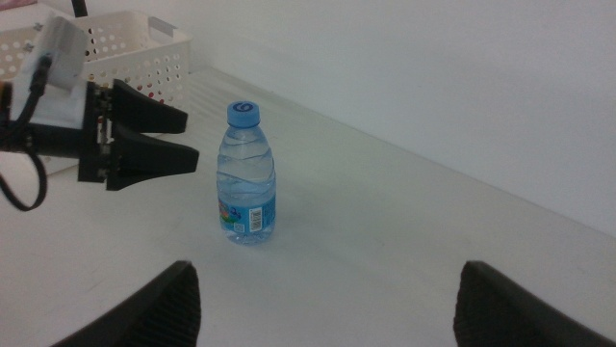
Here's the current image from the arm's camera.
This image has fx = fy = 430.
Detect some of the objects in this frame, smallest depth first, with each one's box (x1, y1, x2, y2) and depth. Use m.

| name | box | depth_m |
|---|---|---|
| clear plastic water bottle | [217, 101, 276, 245] | 0.443 |
| white plastic basket | [0, 12, 192, 174] | 0.594 |

